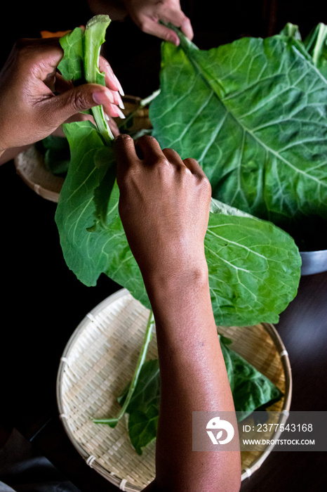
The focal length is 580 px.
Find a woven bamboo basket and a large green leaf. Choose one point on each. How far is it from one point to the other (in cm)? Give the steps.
Woven bamboo basket: at (116, 367), depth: about 67.4 cm
Large green leaf: at (228, 237), depth: about 54.6 cm
Difference across the image: about 19.0 cm
Depth difference = 67.4 - 54.6 = 12.8 cm
Straight-line distance = sqrt(difference across the image^2 + depth difference^2) = sqrt(19.0^2 + 12.8^2) = 22.9 cm
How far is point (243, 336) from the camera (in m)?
0.69
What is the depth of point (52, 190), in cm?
79.9
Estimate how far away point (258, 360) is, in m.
0.67
